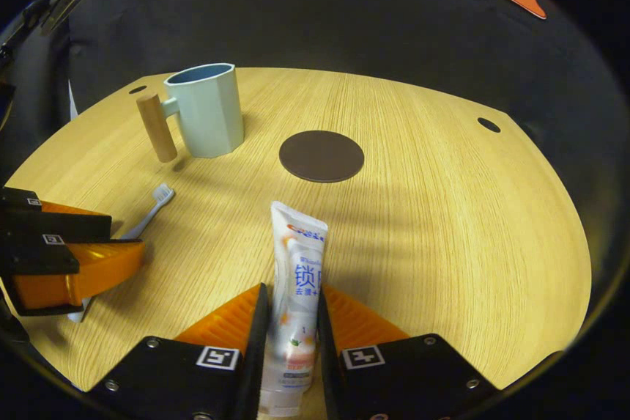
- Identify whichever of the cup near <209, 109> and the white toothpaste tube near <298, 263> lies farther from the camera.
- I'd go with the cup.
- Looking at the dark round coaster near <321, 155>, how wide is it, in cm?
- Roughly 8.9 cm.
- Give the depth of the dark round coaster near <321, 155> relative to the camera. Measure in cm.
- The dark round coaster near <321, 155> sits about 23.7 cm away.
